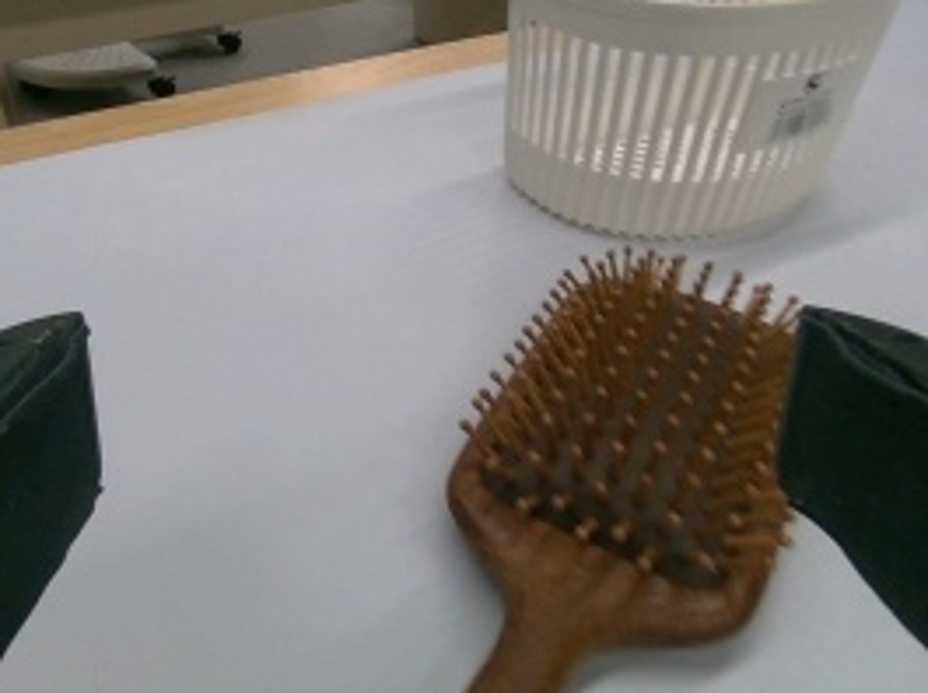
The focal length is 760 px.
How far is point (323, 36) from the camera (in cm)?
218.1
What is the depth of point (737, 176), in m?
0.30
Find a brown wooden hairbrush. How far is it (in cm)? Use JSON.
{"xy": [618, 498], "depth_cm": 18.9}
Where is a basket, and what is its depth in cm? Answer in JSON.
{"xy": [695, 26], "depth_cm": 26.0}
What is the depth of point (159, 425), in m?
0.25
